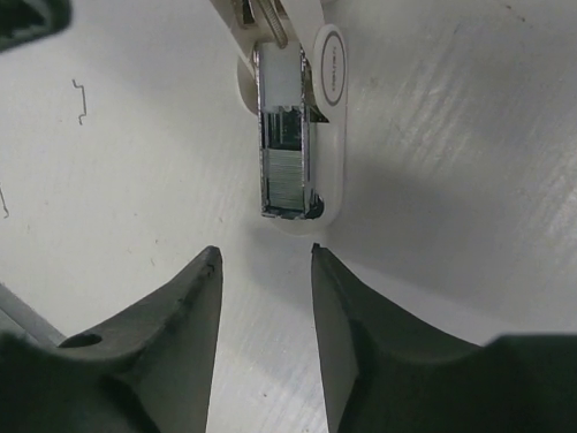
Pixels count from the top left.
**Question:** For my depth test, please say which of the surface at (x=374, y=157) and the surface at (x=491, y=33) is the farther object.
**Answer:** The surface at (x=374, y=157)

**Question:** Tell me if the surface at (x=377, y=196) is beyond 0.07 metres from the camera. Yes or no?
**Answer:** Yes

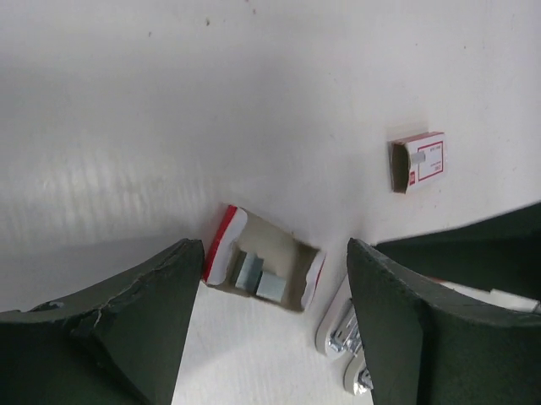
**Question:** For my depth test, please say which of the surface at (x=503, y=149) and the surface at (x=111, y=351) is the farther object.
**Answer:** The surface at (x=503, y=149)

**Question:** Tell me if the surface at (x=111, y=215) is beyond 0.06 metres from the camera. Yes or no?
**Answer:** Yes

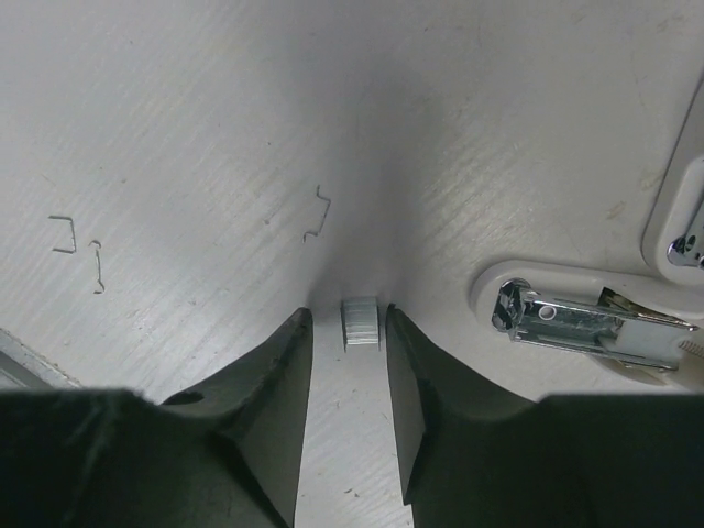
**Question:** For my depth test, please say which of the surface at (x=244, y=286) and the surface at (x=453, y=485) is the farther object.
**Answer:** The surface at (x=244, y=286)

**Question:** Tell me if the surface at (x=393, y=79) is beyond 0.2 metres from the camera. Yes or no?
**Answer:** No

